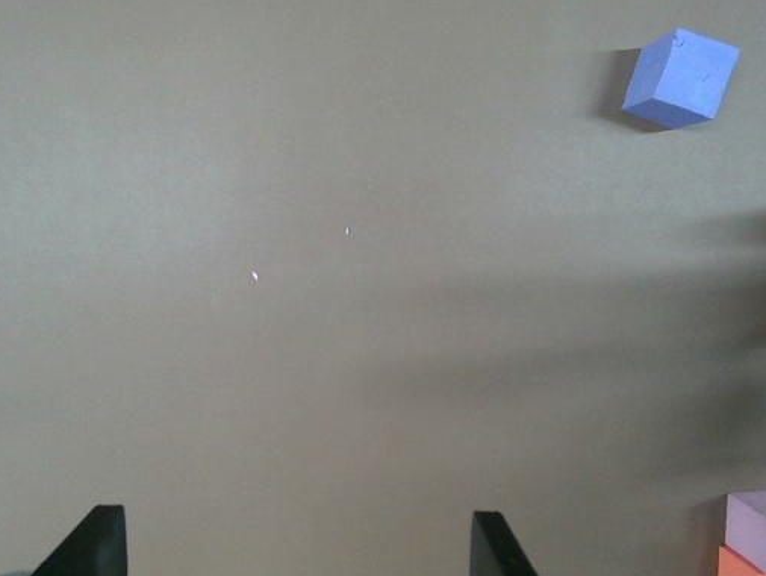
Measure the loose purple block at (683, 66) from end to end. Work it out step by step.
Real size ≈ 8.6 cm
Opposite edges: (662, 127), (696, 32)
Size in the image = √((696 - 662)² + (127 - 32)²) = 101 px
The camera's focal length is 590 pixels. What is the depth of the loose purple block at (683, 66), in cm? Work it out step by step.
Depth = focal length · real size / size in the image = 590 · 8.6 / 101 = 50.2 cm
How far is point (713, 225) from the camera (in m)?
0.589
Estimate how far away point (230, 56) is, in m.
0.552
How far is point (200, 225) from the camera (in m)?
0.573
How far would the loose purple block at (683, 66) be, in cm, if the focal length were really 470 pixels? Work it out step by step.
Depth = focal length · real size / size in the image = 470 · 8.6 / 101 = 40.0 cm
